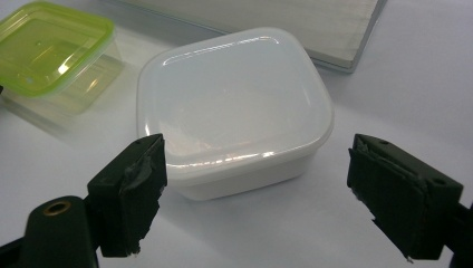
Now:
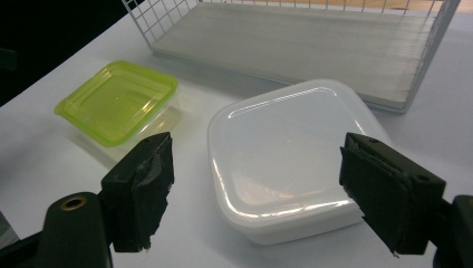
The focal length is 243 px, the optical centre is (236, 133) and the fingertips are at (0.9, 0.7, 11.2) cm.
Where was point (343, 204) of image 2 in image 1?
[271, 155]
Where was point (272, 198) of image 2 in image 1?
[200, 148]
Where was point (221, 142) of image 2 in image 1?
[151, 91]
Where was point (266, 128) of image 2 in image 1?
[201, 78]
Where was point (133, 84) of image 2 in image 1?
[59, 28]
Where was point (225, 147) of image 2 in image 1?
[156, 97]
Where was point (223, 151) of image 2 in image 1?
[153, 100]
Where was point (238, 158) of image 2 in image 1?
[168, 107]
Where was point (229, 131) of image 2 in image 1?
[161, 79]
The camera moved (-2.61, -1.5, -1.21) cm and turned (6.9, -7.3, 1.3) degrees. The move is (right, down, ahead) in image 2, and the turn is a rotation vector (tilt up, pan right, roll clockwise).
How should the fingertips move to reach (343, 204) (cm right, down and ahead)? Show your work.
In image 1: (271, 155)
Lens distortion: small
Corrected for the turn = (271, 155) rotated by (-6.9, 7.3, -1.3) degrees = (305, 185)
Shift in x = 305 - 343 = -38 px
Pixels from centre = 305 - 236 = 69 px
Depth = (focal length * move right - pixels from centre * move ahead) / shift = (243 * (-2.61) - 69 * (-1.21)) / (-38) = (-634.23 - (-83.49)) / (-38) = -550.74 / (-38) = 14.5 cm
Right of the camera = (x - centre x) * depth / focal length = (343 - 236) * 14.5 / 243 = 6.4 cm
Down from the camera = (y - centre y) * depth / focal length = (204 - 133) * 14.5 / 243 = 4.2 cm
From the fingertips = (right, down, depth) - fingertips = (6.4, 4.2, 14.5) - (0.9, 0.7, 11.2) = (5.5, 3.5, 3.3) cm
Between the fingers? no
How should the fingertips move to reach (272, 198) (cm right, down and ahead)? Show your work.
In image 1: (200, 148)
Lens distortion: small
Corrected for the turn = (200, 148) rotated by (-6.9, 7.3, -1.3) degrees = (232, 178)
Shift in x = 232 - 272 = -40 px
Pixels from centre = 232 - 236 = -4 px
Depth = (focal length * move right - pixels from centre * move ahead) / shift = (243 * (-2.61) - (-4) * (-1.21)) / (-40) = (-634.23 - 4.84) / (-40) = -639.07 / (-40) = 16.0 cm
Right of the camera = (x - centre x) * depth / focal length = (272 - 236) * 16.0 / 243 = 2.4 cm
Down from the camera = (y - centre y) * depth / focal length = (198 - 133) * 16.0 / 243 = 4.3 cm
From the fingertips = (right, down, depth) - fingertips = (2.4, 4.3, 16.0) - (0.9, 0.7, 11.2) = (1.5, 3.6, 4.8) cm
Between the fingers? no
